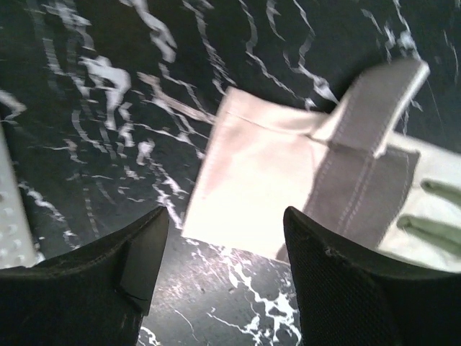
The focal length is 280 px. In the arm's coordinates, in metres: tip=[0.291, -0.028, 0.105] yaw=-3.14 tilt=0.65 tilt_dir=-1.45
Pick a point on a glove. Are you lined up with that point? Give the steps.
Glove: pixel (276, 158)
Going straight down, the gripper lands at: (237, 177)
Gap right in the picture ≈ 0.031 m
Gap up in the picture ≈ 0.017 m
Picture right, in the arm's axes = (cos(yaw), sin(yaw)) = (cos(-3.14), sin(-3.14)) = (-1.000, -0.002)
Picture up, in the arm's axes = (-sin(yaw), cos(yaw)) = (0.002, -1.000)
Move = gap right × picture right + gap up × picture up = 0.031 × (-1.000, -0.002) + 0.017 × (0.002, -1.000) = (-0.031, -0.017) m
Goal = tip + move = (0.291, -0.028) + (-0.031, -0.017) = (0.260, -0.045) m
Distance to move = √((-0.031)² + (-0.017)²) = 0.035 m
Lined up (within 0.02 m)? 0.035 ≥ 0.02, so no
